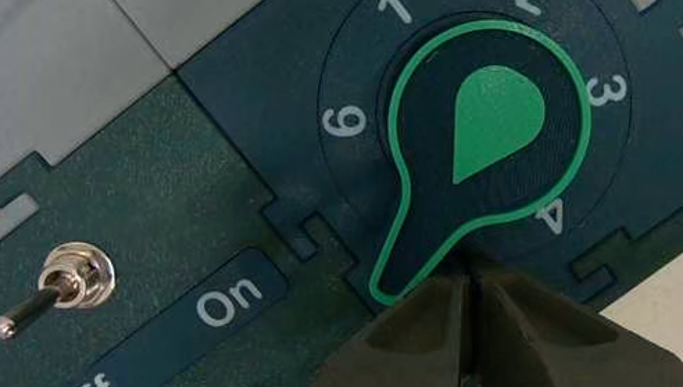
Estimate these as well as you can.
1. Camera-to-point at (152, 176) range?
148 mm
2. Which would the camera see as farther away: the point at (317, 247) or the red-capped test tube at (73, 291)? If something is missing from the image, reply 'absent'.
absent
3. Tell me if the knob at (489, 125) is nearer to the camera than 200 mm. Write 1 for yes and 0 for no. If something is missing from the image, reply 'absent'.
1
